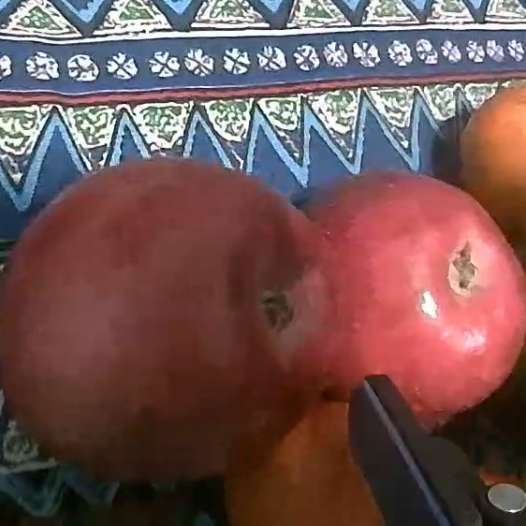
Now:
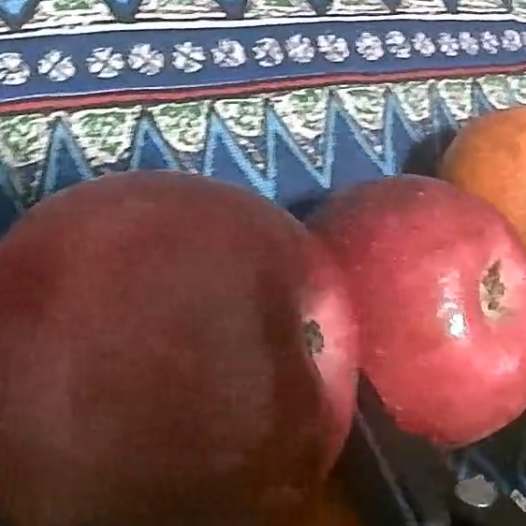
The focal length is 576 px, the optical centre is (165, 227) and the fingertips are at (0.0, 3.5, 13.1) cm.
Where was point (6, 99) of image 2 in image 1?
[79, 93]
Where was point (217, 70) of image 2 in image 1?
[261, 72]
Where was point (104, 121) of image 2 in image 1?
[162, 113]
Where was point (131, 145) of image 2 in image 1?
[185, 134]
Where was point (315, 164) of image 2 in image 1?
[347, 155]
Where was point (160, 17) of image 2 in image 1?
[212, 26]
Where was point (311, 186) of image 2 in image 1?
[340, 174]
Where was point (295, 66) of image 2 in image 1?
[331, 70]
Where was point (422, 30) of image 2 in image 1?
[450, 38]
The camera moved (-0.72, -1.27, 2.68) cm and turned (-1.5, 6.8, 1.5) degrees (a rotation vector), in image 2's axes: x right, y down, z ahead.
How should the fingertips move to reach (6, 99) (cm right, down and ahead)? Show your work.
Same point in image 1: (79, 93)
Lens distortion: small
With the camera's turn undone = (79, 93) rotated by (1.5, -6.8, -1.5) degrees = (3, 77)
Shift in y = 77 - 99 = -22 px
Pixels from centre = 77 - 227 = -150 px
Depth = (focal length * move down - pixels from centre * move ahead) / shift = (576 * (-1.27) - (-150) * 2.68) / (-22) = (-731.52 - (-402)) / (-22) = -329.52 / (-22) = 15.0 cm
Right of the camera: about -4.3 cm
Down from the camera: about -3.5 cm
Offset = (right, down, depth) - fingertips = (-4.3, -3.5, 15.0) - (0.0, 3.5, 13.1) = (-4.3, -7.0, 1.9) cm
Is that point where the fingertips would close? no
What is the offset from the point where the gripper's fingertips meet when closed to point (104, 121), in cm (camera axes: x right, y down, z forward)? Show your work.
Same point in image 1: (162, 113)
Lens distortion: small
With the camera's turn undone = (162, 113) rotated by (1.5, -6.8, -1.5) degrees = (90, 97)
Shift in y = 97 - 121 = -24 px
Pixels from centre = 97 - 227 = -130 px
Depth = (focal length * move down - pixels from centre * move ahead) / shift = (576 * (-1.27) - (-130) * 2.68) / (-24) = (-731.52 - (-348.4)) / (-24) = -383.12 / (-24) = 16.0 cm
Right of the camera = (x - centre x) * depth / focal length = (104 - 165) * 16.0 / 576 = -1.7 cm
Down from the camera = (y - centre y) * depth / focal length = (121 - 227) * 16.0 / 576 = -2.9 cm
Offset = (right, down, depth) - fingertips = (-1.7, -2.9, 16.0) - (0.0, 3.5, 13.1) = (-1.7, -6.4, 2.9) cm
Is that point where the fingertips would close? no
